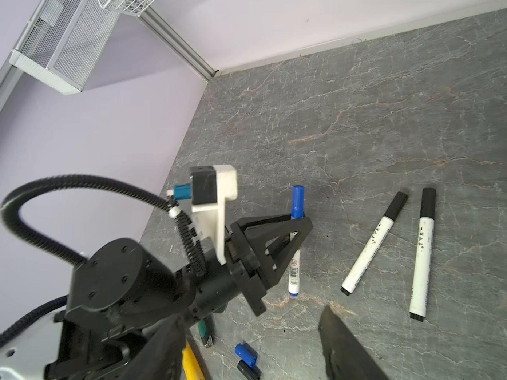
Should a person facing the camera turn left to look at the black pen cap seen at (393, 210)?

yes

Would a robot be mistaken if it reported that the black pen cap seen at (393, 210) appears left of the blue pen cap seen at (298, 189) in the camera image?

yes

